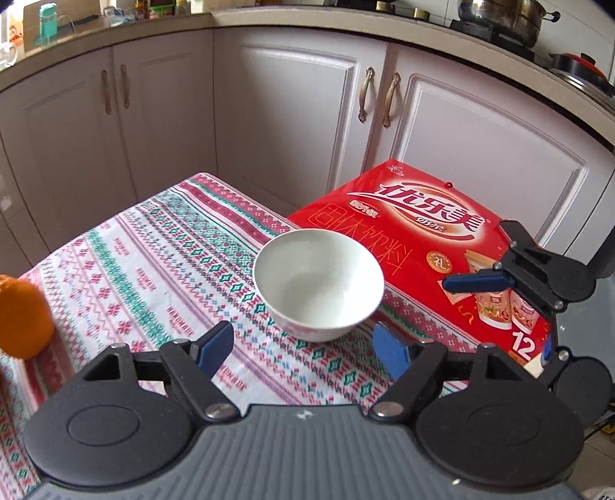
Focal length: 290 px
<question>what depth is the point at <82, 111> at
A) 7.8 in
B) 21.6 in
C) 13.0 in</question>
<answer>B) 21.6 in</answer>
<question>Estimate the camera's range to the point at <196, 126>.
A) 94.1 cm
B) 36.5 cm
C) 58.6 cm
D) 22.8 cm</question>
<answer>A) 94.1 cm</answer>
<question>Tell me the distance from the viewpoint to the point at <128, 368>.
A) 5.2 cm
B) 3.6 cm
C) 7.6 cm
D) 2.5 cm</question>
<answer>C) 7.6 cm</answer>
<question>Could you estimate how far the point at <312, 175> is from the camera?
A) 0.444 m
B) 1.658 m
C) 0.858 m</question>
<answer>C) 0.858 m</answer>
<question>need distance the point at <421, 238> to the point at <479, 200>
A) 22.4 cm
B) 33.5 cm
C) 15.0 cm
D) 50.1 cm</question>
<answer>B) 33.5 cm</answer>
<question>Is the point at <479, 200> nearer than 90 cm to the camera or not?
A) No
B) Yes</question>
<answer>B) Yes</answer>
